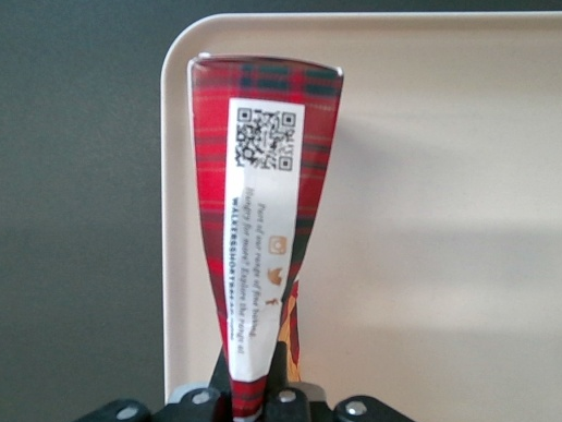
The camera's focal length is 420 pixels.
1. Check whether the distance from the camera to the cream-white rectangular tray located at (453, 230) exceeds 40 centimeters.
no
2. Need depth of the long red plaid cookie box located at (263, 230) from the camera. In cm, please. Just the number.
10.4
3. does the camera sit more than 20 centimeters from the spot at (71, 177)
yes
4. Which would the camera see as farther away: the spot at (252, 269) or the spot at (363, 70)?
spot at (363, 70)
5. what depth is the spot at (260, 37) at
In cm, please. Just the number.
22.5
